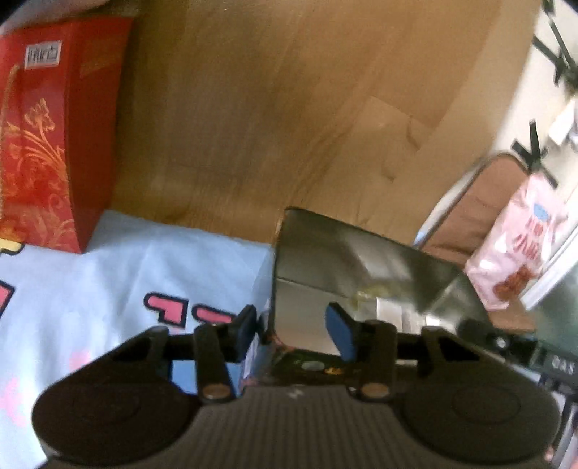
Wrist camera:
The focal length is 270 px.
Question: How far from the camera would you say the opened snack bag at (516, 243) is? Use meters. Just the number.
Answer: 0.285

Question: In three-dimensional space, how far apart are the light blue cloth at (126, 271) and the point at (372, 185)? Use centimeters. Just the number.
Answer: 27.9

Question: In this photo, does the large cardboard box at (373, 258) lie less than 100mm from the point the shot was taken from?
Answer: Nope

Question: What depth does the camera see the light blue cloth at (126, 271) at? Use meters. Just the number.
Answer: 0.192

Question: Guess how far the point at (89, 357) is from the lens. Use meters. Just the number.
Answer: 0.129

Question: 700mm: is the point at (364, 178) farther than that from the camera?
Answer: Nope

